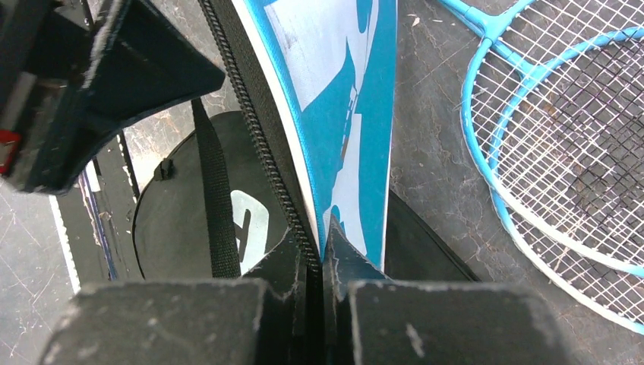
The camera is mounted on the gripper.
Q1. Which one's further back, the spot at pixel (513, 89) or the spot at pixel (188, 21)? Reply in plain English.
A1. The spot at pixel (188, 21) is further.

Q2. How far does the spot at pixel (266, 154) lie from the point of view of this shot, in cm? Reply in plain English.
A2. It's about 8.7 cm away.

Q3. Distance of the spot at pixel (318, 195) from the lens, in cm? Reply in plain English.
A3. Around 10.3 cm.

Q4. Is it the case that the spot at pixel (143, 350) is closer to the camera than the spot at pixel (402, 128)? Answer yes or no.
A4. yes

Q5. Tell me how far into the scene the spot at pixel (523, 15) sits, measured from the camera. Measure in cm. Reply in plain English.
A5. The spot at pixel (523, 15) sits about 25.8 cm away.

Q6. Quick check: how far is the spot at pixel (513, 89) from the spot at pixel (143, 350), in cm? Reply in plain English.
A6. ~30.2 cm

